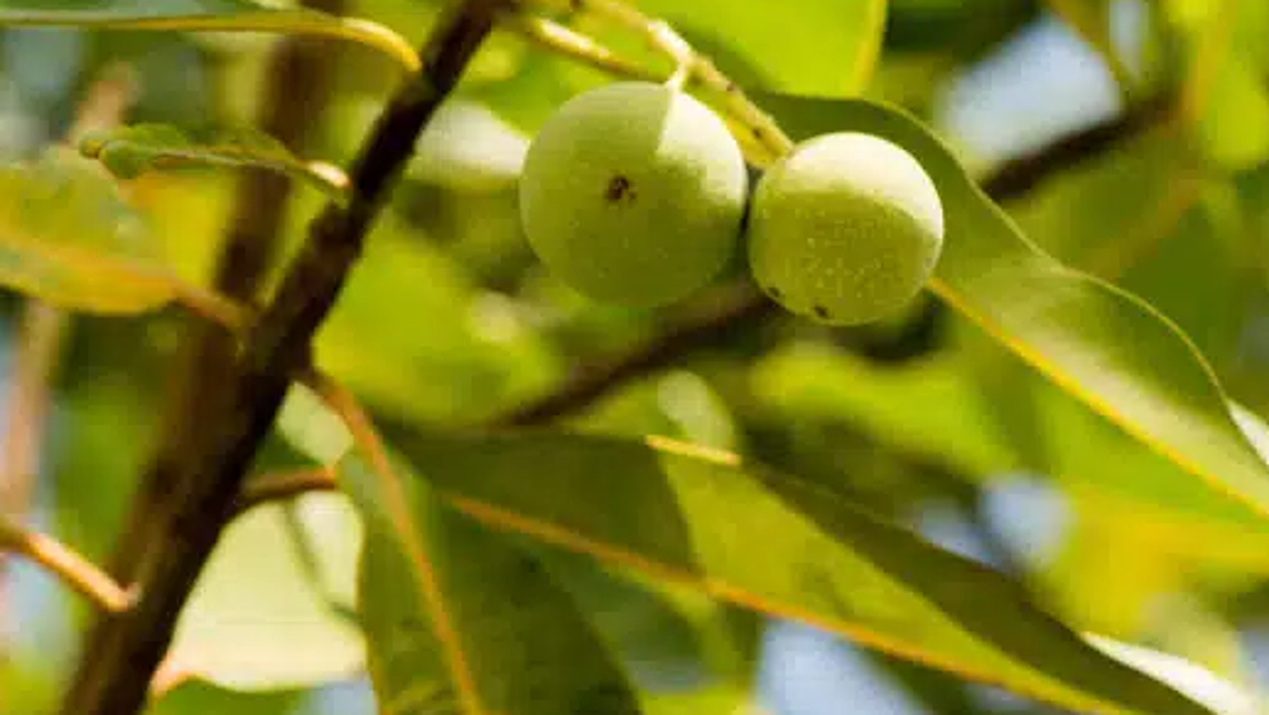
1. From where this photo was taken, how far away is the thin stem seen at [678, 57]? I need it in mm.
Approximately 482 millimetres.
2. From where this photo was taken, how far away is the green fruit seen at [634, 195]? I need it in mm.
Approximately 446 millimetres.
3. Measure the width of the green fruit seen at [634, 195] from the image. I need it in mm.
Approximately 34 millimetres.
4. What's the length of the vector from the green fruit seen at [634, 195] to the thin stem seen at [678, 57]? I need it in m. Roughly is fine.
Approximately 0.04 metres.
